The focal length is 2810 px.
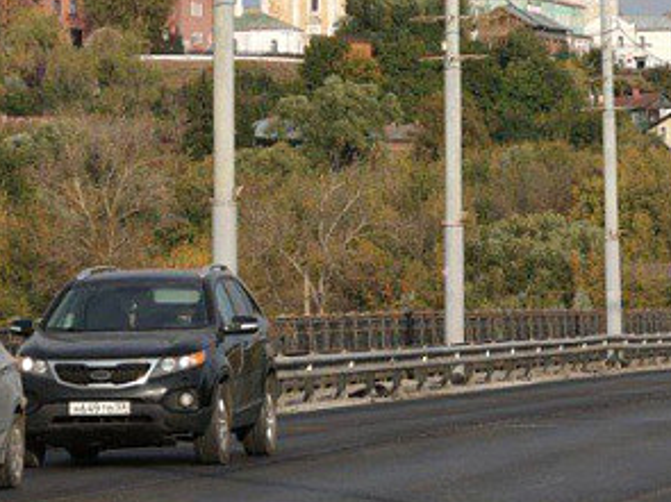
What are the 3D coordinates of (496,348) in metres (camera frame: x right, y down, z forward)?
(2.98, 1.81, 52.16)

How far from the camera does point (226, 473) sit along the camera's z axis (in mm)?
24882

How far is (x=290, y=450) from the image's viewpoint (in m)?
28.7

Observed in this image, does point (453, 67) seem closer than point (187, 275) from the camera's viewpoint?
No

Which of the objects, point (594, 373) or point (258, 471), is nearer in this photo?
point (258, 471)

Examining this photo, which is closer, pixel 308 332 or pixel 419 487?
pixel 419 487

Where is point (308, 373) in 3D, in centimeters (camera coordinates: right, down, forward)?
(-39, 176, 4032)

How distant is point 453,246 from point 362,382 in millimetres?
4466

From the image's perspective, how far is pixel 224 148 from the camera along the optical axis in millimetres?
39598

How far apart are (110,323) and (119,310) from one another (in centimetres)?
20

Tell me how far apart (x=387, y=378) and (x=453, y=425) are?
479 inches

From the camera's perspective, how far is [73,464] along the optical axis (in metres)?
27.2

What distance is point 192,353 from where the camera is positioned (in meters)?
25.5

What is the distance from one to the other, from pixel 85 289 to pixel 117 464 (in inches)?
67.4

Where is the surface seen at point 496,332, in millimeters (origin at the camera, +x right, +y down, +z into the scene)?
(3635, 1846, 63600)

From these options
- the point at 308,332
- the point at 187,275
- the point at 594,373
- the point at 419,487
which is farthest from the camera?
the point at 594,373

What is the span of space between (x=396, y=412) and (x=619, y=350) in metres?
22.5

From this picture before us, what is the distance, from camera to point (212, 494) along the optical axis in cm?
2211

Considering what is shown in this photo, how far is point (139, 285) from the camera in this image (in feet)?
88.0

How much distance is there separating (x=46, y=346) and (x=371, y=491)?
4.84 meters

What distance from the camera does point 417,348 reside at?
46.7 meters

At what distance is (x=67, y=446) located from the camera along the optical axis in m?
26.0

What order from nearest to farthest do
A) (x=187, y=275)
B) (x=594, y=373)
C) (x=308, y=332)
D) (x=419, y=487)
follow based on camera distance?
(x=419, y=487)
(x=187, y=275)
(x=308, y=332)
(x=594, y=373)
